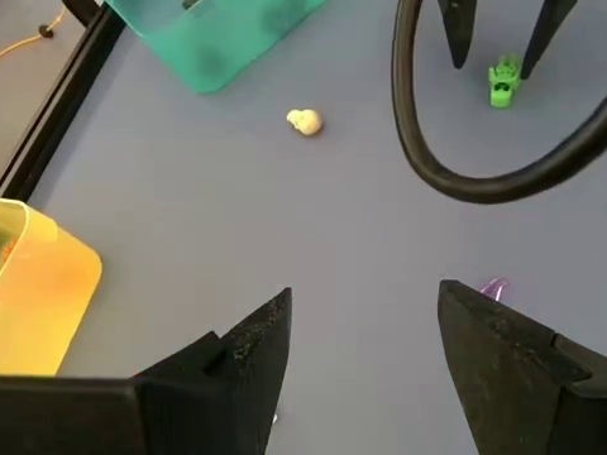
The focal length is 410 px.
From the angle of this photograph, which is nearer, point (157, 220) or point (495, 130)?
point (495, 130)

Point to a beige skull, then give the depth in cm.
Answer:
(305, 121), 26.9 cm

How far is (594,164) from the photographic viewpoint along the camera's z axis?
20.8cm

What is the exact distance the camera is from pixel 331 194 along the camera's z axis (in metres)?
0.253

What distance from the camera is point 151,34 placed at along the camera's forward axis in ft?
0.889

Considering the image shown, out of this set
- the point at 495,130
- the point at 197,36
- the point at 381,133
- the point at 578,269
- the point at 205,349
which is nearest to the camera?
the point at 205,349

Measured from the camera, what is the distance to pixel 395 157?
24.9 centimetres

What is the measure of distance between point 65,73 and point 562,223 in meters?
0.411

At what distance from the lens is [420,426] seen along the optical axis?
0.610 ft

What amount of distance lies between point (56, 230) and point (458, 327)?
0.243 metres

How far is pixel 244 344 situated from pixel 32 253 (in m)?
0.217

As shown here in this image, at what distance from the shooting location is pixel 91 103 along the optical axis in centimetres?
37.5

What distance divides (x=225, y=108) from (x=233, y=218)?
0.319 feet

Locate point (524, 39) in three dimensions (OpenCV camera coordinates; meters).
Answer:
(0.140, -0.119, 0.253)

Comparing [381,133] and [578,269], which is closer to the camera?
[578,269]

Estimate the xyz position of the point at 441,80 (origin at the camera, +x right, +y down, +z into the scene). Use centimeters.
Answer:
(9.0, -9.5, 26.1)

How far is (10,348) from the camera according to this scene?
23.2cm

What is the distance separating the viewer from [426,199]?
231 millimetres
